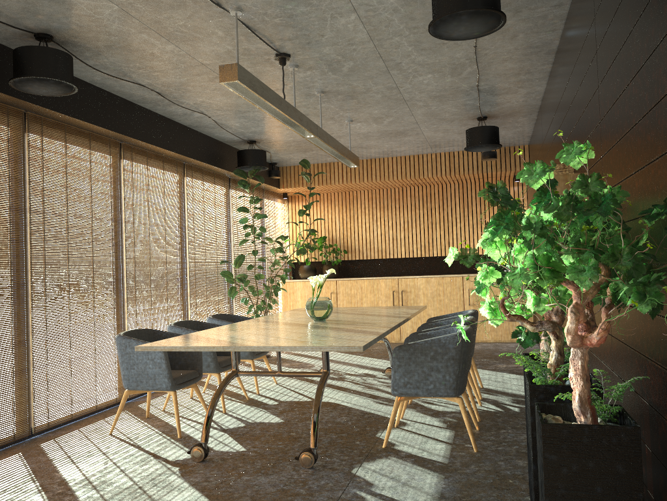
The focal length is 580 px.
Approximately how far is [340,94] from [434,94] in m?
1.12

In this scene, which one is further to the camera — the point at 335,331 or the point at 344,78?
the point at 344,78

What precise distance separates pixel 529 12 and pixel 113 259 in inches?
197

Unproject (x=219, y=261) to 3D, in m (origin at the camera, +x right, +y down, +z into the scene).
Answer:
(-1.81, 0.18, 9.22)

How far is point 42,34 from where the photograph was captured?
4.75 m

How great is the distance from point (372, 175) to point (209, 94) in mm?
4741

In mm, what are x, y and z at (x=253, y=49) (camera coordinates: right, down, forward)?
(-734, -1832, 5267)

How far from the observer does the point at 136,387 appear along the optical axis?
5354 millimetres

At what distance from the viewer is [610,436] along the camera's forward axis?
2022 mm

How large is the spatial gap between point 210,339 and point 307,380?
3.17 m

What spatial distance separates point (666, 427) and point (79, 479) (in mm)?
3839

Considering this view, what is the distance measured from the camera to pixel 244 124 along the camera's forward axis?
796cm

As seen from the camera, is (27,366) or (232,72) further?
(27,366)

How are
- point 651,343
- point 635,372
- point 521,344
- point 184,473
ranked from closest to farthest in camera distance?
1. point 651,343
2. point 635,372
3. point 521,344
4. point 184,473

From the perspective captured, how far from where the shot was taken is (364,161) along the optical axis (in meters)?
10.8

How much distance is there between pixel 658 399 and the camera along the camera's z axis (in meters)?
2.56

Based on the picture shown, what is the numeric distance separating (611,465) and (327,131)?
7053 millimetres

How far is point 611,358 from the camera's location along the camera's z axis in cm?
356

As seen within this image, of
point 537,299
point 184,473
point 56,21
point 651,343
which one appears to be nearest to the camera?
point 537,299

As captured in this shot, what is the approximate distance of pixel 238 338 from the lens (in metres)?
4.72

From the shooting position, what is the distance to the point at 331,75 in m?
6.08

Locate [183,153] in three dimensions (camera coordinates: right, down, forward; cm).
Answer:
(-203, -130, 779)
